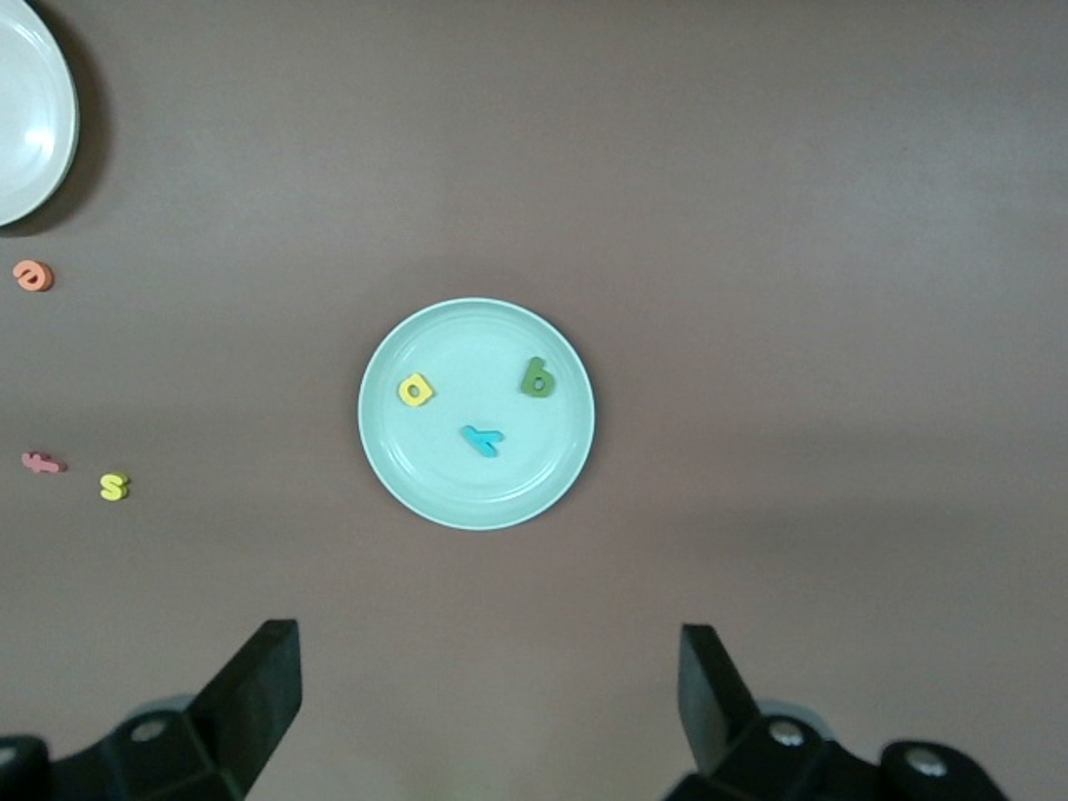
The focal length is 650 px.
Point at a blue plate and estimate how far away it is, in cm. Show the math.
Pixel: (476, 392)
Endpoints: (424, 309), (528, 518)
Span in the image = √((528 − 424)² + (518 − 309)²) = 233 px
Physical span ≈ 19.8 cm
Depth = focal length × physical span / span in the image = 650 × 19.8 / 233 = 55.2 cm
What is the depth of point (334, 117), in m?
0.523
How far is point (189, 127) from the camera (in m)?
0.529
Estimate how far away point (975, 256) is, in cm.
52.7
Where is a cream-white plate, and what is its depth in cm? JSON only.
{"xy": [39, 100], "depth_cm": 52.2}
